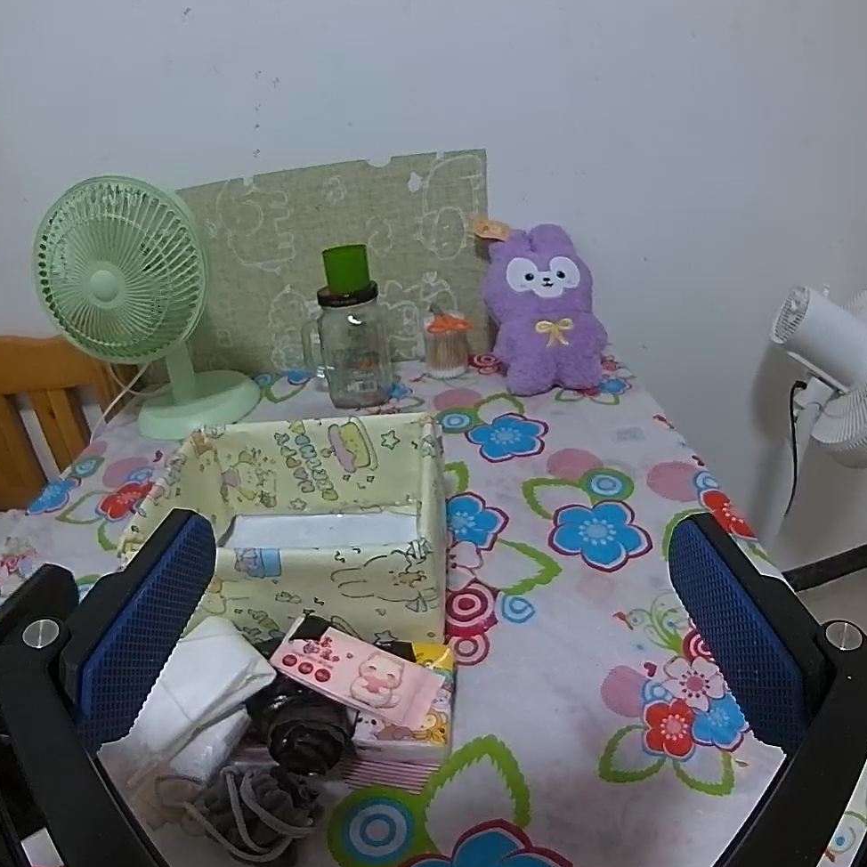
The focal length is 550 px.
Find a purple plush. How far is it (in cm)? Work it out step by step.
Location: (536, 290)
Edges: (497, 322), (591, 300)
Apparent size = sqrt((591 - 497)**2 + (322 - 300)**2) = 97 px
Actual size ~ 11.9 cm
Distance from the camera = focal length * actual size / apparent size = 550 * 11.9 / 97 = 67.5 cm
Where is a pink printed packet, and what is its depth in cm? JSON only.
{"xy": [319, 655], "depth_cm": 26.9}
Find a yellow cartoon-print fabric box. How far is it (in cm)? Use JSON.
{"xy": [378, 466], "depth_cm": 41.9}
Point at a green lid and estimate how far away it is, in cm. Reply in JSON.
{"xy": [348, 270], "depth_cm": 60.0}
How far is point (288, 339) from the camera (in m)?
0.77
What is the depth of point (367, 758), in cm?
24.2
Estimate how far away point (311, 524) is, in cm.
42.4
